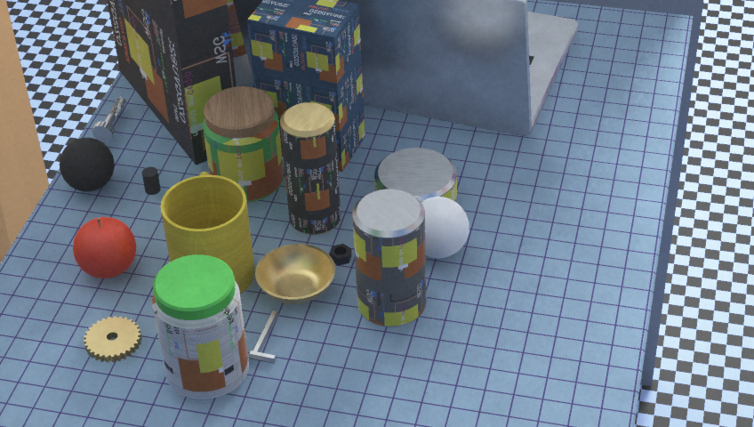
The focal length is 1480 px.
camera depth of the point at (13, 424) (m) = 1.33
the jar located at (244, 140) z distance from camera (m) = 1.49
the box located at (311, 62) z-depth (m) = 1.49
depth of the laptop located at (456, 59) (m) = 1.54
